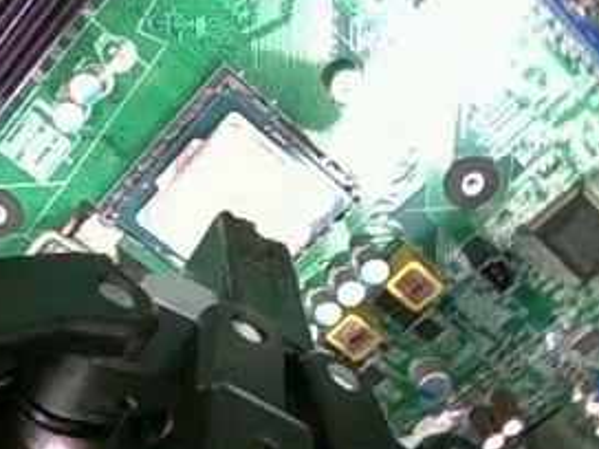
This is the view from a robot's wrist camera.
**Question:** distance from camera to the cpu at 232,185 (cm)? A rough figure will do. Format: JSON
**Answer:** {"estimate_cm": 19}

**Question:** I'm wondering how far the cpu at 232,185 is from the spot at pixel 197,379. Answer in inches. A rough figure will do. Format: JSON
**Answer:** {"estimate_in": 4}

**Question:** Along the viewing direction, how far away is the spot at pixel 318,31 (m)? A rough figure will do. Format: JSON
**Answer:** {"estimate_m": 0.18}

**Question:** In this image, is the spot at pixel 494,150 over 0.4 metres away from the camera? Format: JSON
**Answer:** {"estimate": false}

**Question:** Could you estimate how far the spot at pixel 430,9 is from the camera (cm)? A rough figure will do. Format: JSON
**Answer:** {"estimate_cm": 18}

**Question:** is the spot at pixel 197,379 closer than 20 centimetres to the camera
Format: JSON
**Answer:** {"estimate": true}

